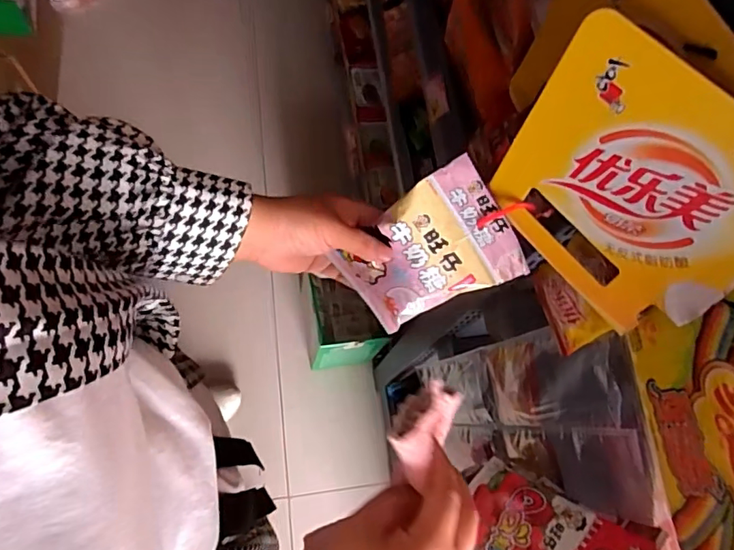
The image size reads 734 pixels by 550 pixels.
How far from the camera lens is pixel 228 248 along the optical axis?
1.358 ft

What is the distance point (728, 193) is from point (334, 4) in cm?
159.2

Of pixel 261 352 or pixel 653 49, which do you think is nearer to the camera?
pixel 653 49

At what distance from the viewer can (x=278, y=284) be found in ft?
4.680

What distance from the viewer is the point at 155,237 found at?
1.251 ft

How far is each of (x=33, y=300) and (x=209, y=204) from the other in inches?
7.89

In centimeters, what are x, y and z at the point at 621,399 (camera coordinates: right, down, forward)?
(19.3, 9.5, 39.0)

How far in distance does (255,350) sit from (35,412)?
1240 mm

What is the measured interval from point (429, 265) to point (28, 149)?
0.302 meters

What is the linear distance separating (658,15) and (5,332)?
0.362 metres

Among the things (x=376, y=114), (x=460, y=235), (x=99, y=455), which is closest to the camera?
(x=99, y=455)

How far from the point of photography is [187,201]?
38.6 cm

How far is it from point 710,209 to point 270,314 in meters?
1.245

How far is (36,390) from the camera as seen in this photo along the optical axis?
0.197 meters

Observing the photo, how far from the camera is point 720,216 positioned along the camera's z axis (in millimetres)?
277

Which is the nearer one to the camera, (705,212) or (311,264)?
(705,212)

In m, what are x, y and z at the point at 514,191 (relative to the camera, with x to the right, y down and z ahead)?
(0.110, -0.062, 0.385)

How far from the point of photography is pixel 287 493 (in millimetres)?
1262

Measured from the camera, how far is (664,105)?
278 mm

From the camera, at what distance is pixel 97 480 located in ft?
0.685

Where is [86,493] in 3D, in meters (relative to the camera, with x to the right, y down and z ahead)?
(-0.111, 0.086, 0.204)

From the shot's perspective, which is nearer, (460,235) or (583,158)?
(583,158)

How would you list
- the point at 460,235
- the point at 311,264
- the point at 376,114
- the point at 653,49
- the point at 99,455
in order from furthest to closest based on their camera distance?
the point at 376,114 > the point at 311,264 > the point at 460,235 > the point at 653,49 > the point at 99,455
